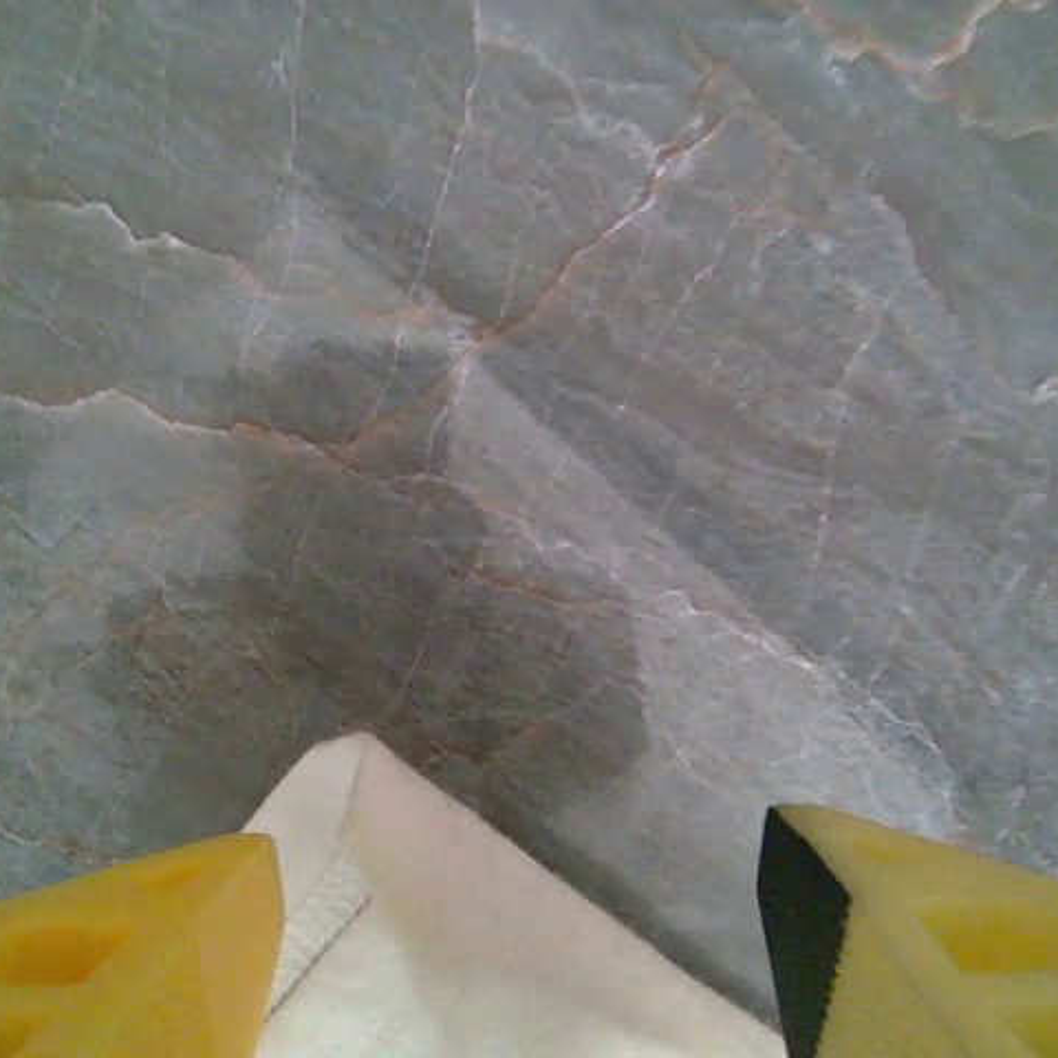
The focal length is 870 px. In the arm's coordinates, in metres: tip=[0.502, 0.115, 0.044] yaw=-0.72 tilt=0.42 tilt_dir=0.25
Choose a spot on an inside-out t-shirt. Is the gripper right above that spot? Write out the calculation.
Inside-out t-shirt: at (419, 937)
Going straight down, the gripper lands at: (471, 761)
Offset right in the image: about -0.009 m
Offset up in the image: about -0.025 m
Image right, in the arm's axes = (cos(yaw), sin(yaw)) = (cos(-0.72), sin(-0.72)) = (0.752, -0.659)
Image up, in the arm's axes = (-sin(yaw), cos(yaw)) = (0.659, 0.752)
Move = offset right * image right + offset up * image up = -0.009 * (0.752, -0.659) + (-0.025) * (0.659, 0.752) = (-0.023, -0.013) m
New position = tip + move = (0.502, 0.115) + (-0.023, -0.013) = (0.479, 0.102) m
Distance to move = sqrt((-0.023)^2 + (-0.013)^2) = 0.026 m
Lined up (within 0.02 m)? 0.026 >= 0.02, so no
